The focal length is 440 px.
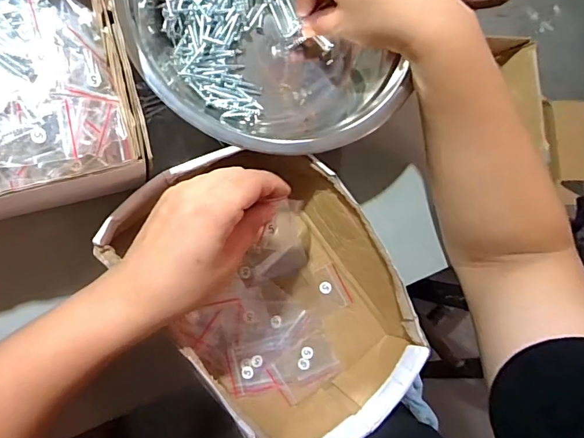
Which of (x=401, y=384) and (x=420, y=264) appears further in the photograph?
(x=420, y=264)

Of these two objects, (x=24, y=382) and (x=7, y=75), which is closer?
(x=24, y=382)

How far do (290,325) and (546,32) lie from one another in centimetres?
161.8

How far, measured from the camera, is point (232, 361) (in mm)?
366

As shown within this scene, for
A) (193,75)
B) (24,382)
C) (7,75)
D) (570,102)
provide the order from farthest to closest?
1. (570,102)
2. (193,75)
3. (7,75)
4. (24,382)

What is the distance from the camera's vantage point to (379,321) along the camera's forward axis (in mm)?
407

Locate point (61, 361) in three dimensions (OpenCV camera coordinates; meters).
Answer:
(-0.139, 0.086, 0.246)

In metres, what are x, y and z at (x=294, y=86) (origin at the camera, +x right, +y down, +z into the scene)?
(0.000, -0.124, 0.414)

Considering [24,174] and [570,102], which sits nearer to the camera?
[24,174]

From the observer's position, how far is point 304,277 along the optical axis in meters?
0.398

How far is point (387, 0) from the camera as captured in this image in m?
0.310

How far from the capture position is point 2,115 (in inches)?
10.74

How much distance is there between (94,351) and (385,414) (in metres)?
0.216

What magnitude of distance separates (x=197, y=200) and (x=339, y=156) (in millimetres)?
194

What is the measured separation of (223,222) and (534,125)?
0.774 m

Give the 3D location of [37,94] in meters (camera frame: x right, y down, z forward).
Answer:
(-0.174, -0.086, 0.274)

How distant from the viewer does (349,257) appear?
0.392 m

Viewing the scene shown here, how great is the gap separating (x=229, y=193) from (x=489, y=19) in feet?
4.582

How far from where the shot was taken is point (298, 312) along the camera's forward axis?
394 millimetres

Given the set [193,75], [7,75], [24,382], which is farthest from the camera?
[193,75]

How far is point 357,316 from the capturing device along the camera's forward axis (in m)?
0.404

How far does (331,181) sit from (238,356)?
0.164 m

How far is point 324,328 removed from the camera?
400 mm
